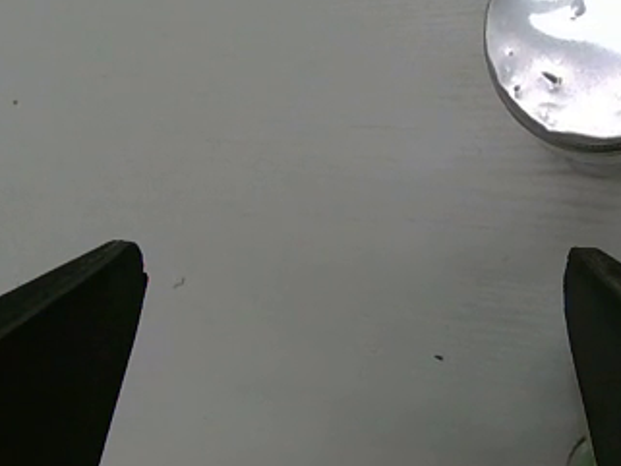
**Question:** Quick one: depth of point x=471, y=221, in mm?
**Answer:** About 334 millimeters.

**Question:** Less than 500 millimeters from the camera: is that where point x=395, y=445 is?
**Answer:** Yes.

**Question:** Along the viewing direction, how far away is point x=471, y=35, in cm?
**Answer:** About 33.1 centimeters.

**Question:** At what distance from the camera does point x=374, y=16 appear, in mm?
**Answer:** The depth is 348 millimeters.

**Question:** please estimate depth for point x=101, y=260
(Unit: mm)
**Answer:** Its depth is about 137 millimeters.

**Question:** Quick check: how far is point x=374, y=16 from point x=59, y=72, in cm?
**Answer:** Straight line: 18.1 centimeters.

